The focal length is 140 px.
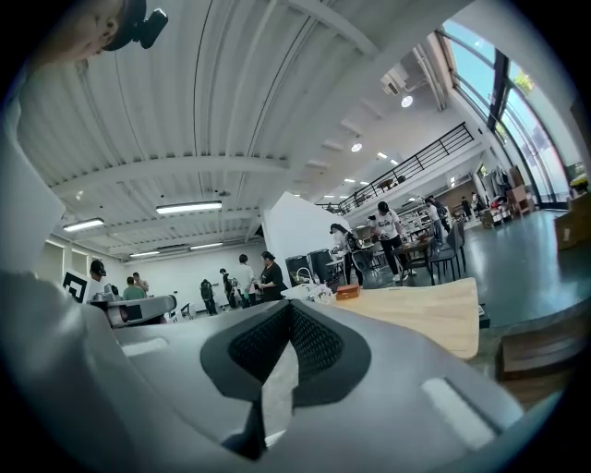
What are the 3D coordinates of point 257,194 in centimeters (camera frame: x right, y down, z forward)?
(-82.6, -89.5, 302.0)

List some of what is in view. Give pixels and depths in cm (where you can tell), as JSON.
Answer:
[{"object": "box", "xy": [347, 292], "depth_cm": 134.4}, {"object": "tabletop", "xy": [434, 314]}]

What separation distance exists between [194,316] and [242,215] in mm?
4597

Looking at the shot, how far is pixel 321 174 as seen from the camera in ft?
28.583

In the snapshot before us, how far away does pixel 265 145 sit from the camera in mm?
1756

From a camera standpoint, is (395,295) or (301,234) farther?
(301,234)

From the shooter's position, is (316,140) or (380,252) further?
(380,252)

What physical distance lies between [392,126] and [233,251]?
9.109 metres

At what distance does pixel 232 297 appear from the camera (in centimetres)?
471.7

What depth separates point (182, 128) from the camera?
3.484ft

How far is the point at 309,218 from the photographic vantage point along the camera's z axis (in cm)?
494.5

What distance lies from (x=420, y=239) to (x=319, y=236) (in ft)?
10.671

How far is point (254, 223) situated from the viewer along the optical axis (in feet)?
14.033

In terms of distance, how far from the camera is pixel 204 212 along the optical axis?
10.139ft

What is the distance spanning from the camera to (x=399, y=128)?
14.504ft

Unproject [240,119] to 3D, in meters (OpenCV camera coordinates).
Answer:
(-0.599, -1.286, 1.253)

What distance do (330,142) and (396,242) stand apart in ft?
20.636

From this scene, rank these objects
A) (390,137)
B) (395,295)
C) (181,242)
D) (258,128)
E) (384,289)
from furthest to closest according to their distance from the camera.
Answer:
1. (390,137)
2. (181,242)
3. (258,128)
4. (384,289)
5. (395,295)
